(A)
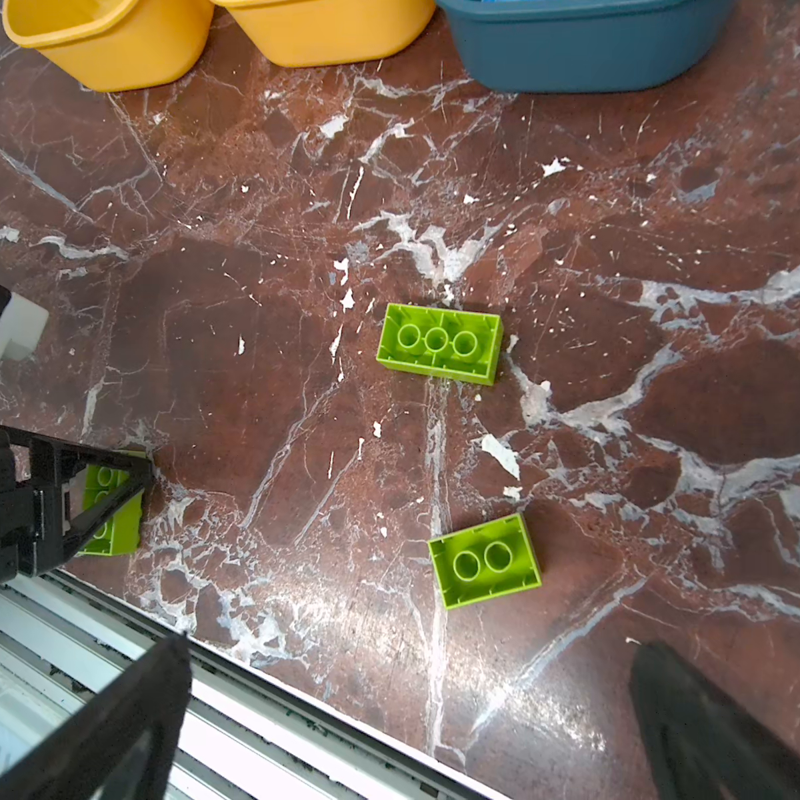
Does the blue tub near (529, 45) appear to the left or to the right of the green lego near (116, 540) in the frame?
right
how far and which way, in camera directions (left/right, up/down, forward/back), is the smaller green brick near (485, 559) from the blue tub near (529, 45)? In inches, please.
1.0 to the left, 9.5 down and 0.5 back
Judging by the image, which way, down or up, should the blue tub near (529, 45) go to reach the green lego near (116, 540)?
down
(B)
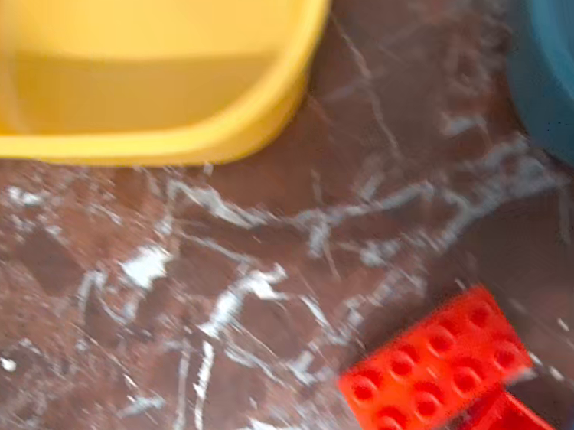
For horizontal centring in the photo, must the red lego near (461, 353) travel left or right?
left
